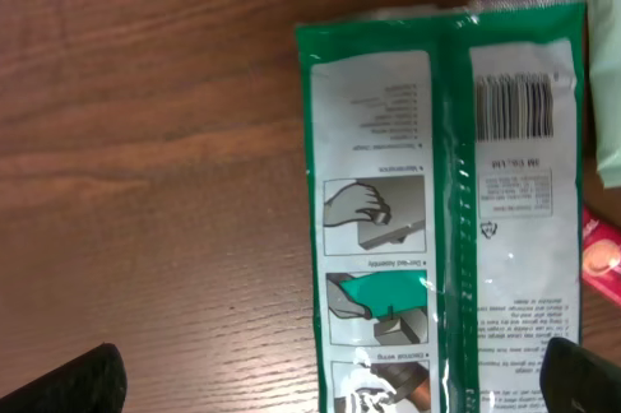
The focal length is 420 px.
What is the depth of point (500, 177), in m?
0.200
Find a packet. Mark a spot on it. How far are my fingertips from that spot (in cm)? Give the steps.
Where the fingertips would meet: pixel (324, 379), depth ~ 9.5 cm
Packet: pixel (444, 93), depth ~ 20.1 cm
Ahead = object depth - fingertip depth = 20.1 - 9.5 = 10.6 cm
Right of the fingertips ~ 5.8 cm
Down from the fingertips ~ -10.0 cm
Straight-line distance = sqrt(ahead**2 + right**2 + down**2) = sqrt(10.6**2 + 5.8**2 + (-10.0)**2) = 15.7 cm
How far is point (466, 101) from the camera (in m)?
0.200
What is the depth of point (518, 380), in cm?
20.8
